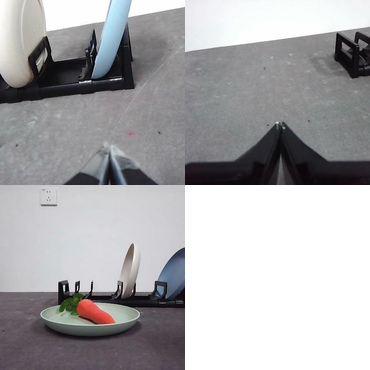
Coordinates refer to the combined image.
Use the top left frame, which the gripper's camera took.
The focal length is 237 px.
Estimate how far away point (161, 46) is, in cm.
51.1
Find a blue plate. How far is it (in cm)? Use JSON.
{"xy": [116, 26], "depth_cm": 31.5}
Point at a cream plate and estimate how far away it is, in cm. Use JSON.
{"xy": [19, 28], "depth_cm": 34.7}
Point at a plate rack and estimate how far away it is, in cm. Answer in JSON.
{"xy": [69, 76], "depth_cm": 45.9}
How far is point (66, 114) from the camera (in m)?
0.369
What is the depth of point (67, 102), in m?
0.396
